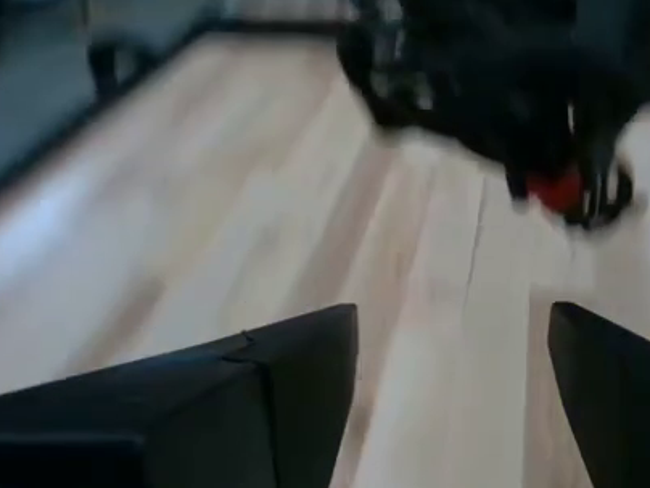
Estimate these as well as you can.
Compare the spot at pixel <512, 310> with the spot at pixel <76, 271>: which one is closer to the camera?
The spot at pixel <512, 310> is nearer the lens.
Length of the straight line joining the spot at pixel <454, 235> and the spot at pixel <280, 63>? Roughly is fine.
Looks like 416 millimetres.
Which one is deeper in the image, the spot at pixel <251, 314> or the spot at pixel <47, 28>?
It would be the spot at pixel <47, 28>.
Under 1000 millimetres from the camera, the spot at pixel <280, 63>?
Yes.
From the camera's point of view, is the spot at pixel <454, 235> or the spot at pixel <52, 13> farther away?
That's the spot at pixel <52, 13>.
